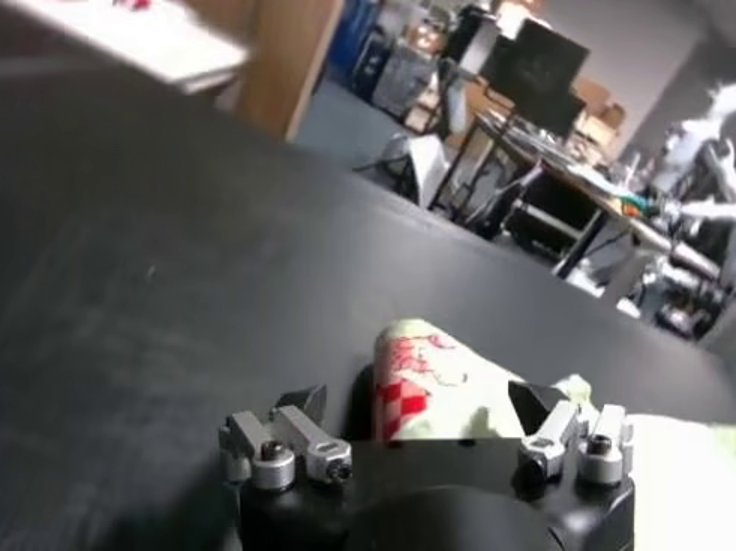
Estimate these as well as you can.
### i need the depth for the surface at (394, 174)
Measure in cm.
Roughly 372.5 centimeters from the viewpoint.

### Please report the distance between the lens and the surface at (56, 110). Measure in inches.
Close to 14.9 inches.

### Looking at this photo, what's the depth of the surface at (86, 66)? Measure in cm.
It's 48.0 centimeters away.

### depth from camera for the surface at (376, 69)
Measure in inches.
Somewhere near 251.5 inches.

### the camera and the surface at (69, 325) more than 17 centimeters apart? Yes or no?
Yes.

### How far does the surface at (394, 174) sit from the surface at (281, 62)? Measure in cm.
Around 271.8 centimeters.

